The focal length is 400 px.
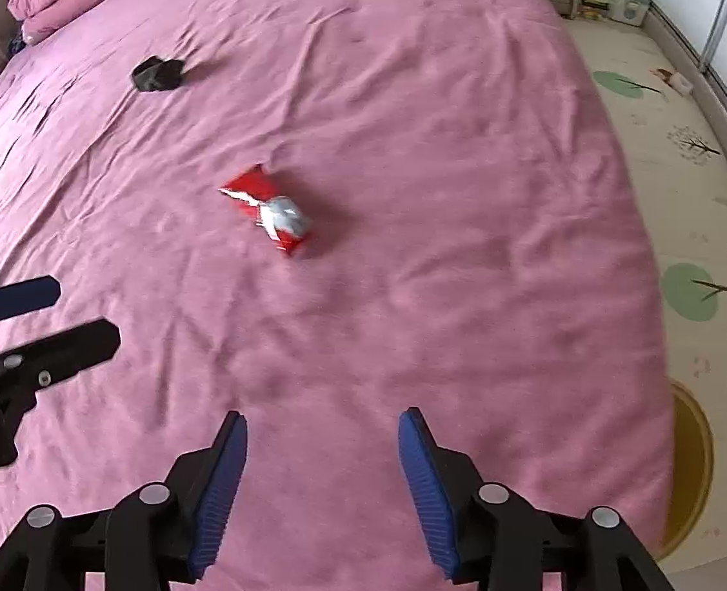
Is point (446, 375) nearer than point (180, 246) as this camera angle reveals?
Yes

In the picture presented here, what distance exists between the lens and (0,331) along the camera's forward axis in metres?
0.373

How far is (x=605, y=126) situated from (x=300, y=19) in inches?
17.44

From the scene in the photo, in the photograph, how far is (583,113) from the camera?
14.06 inches

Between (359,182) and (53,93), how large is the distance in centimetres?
85.4

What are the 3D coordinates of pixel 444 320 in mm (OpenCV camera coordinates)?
(60, 18, 292)

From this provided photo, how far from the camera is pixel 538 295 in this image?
11.45 inches

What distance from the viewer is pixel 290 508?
252mm

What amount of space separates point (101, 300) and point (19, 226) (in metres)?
0.305

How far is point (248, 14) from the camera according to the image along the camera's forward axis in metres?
0.533

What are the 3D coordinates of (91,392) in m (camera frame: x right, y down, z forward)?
(-0.266, 0.094, 0.315)

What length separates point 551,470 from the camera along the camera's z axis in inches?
9.49

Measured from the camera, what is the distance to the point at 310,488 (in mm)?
257

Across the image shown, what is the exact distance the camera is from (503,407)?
0.860 feet

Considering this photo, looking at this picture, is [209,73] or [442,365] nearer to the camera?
[442,365]

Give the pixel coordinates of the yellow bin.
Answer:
(689, 467)

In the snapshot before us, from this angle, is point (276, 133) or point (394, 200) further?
point (276, 133)

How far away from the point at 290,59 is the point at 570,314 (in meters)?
0.438
